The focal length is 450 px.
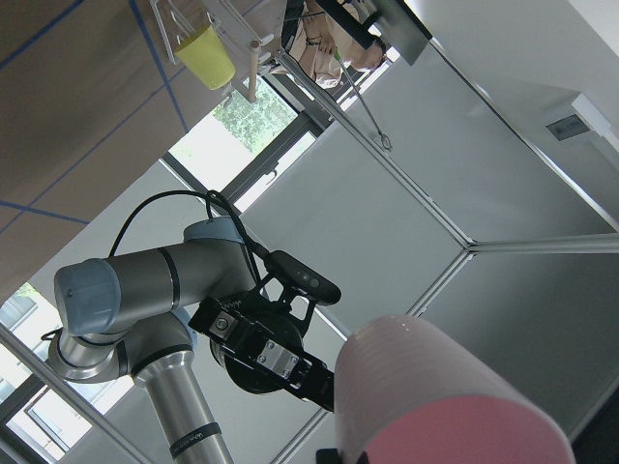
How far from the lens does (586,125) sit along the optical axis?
240.0 centimetres

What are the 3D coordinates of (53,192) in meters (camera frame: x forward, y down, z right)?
(0.969, -0.090, -0.553)

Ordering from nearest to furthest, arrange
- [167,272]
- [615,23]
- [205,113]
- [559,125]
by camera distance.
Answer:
[167,272]
[205,113]
[615,23]
[559,125]

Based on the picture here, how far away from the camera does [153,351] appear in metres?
0.744

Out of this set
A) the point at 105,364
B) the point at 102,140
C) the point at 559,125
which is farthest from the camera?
the point at 559,125

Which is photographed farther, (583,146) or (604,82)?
(583,146)

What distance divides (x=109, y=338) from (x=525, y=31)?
2.514 m

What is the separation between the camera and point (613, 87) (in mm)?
2182

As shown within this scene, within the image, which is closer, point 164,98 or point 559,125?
point 164,98

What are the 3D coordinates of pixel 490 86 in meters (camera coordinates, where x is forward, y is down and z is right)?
(2.812, -0.928, 1.131)

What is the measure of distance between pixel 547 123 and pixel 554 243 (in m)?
1.917

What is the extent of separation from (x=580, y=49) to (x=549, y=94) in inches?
14.17

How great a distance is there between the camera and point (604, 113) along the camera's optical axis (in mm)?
2335

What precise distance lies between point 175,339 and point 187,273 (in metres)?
0.275

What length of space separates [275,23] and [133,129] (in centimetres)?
49.6

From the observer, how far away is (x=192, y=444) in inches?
27.80

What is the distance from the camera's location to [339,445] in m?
0.161

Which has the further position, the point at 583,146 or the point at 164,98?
the point at 583,146

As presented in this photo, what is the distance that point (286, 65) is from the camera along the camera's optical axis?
1.423 m

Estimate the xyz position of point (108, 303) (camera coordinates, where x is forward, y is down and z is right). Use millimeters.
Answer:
(487, 74, -218)

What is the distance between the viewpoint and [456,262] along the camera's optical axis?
1.479m

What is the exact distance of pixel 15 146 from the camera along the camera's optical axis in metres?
0.725

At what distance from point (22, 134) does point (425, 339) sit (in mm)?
767
